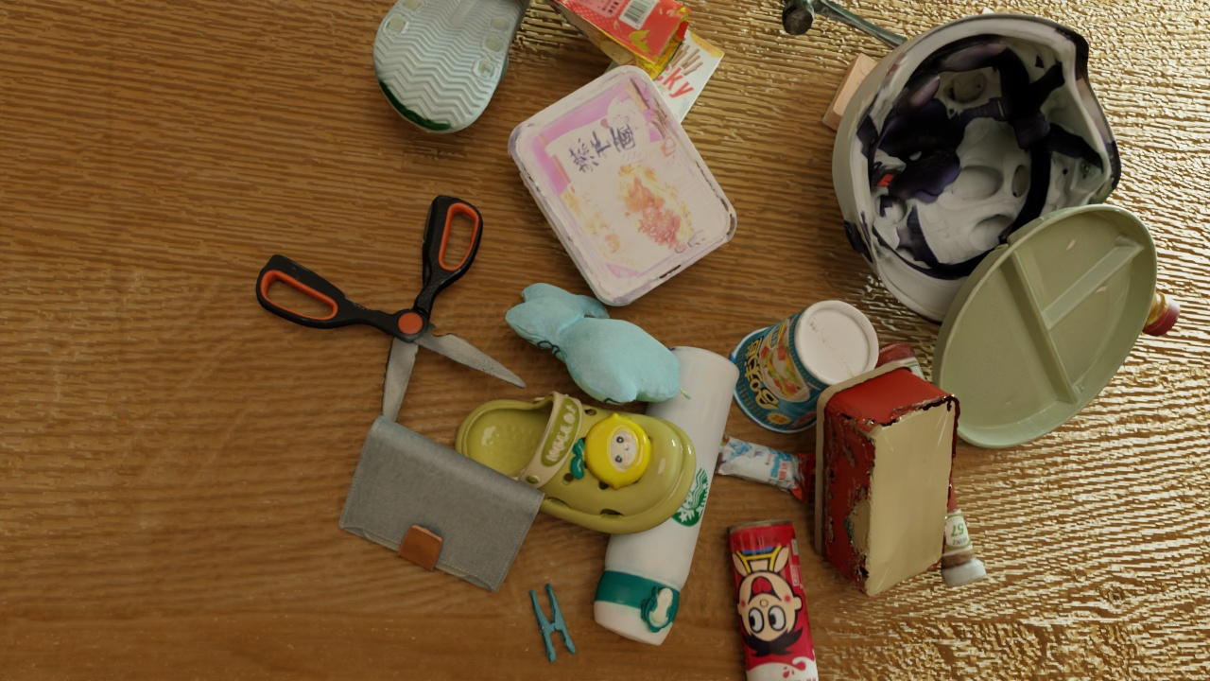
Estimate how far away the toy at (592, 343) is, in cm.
67.1
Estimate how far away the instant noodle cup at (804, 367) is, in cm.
71.4
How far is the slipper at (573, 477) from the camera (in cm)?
63.1
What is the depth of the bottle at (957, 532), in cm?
73.6
